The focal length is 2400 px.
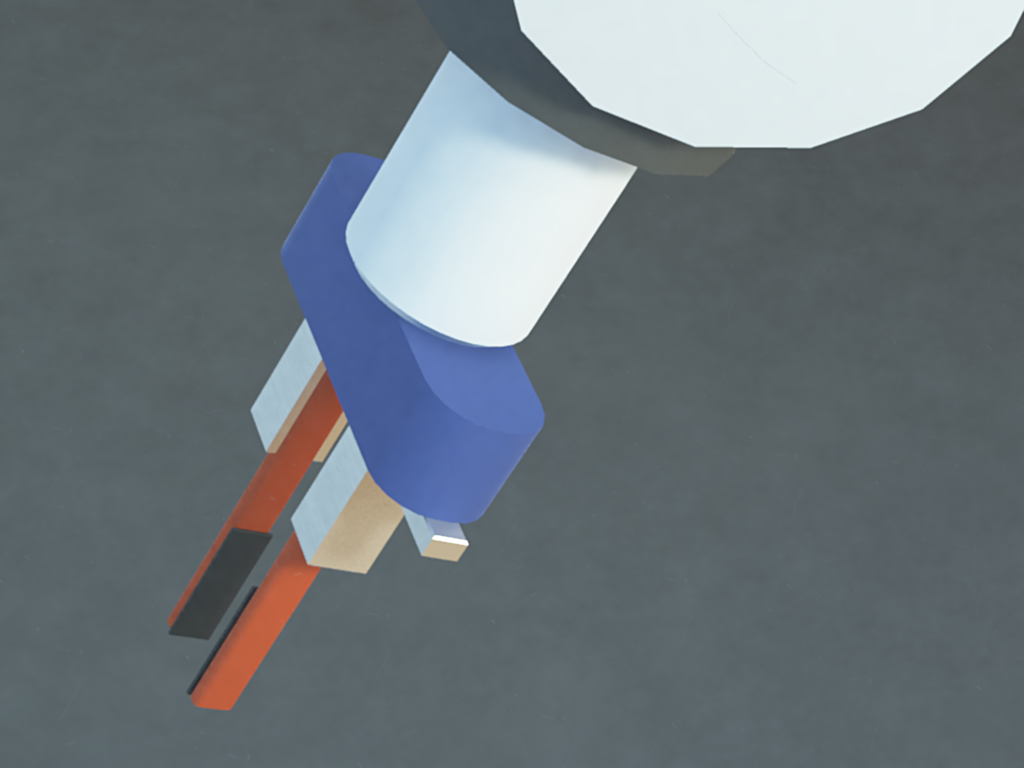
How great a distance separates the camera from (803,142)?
46.4 cm

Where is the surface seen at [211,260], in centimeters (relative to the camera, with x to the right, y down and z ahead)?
(-27.5, -11.3, 219.8)

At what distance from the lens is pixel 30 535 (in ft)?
6.436

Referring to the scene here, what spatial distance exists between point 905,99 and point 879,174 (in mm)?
1866

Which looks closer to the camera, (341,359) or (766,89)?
(766,89)

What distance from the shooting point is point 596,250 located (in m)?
2.215

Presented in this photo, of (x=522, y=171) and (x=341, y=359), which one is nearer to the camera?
(x=522, y=171)

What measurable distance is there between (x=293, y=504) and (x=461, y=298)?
1.498 m

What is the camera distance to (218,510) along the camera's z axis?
1984mm

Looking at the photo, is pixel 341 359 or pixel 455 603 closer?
pixel 341 359

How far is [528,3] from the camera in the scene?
44.0 cm

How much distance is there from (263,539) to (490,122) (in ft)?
0.466

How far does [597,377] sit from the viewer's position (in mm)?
2099

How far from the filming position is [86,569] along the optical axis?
6.355 ft

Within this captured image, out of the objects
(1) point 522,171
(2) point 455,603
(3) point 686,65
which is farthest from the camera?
(2) point 455,603

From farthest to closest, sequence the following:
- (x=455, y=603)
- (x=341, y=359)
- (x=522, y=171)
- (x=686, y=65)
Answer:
(x=455, y=603)
(x=341, y=359)
(x=522, y=171)
(x=686, y=65)

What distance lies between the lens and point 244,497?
1.884ft

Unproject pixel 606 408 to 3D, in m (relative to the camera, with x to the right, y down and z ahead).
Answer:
(0.081, 0.021, 2.072)

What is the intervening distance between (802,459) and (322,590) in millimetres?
424

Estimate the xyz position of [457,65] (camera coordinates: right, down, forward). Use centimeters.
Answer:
(-1.1, -6.6, 49.5)

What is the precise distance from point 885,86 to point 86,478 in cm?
161.5

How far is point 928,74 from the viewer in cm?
45.3

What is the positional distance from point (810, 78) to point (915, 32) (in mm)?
21
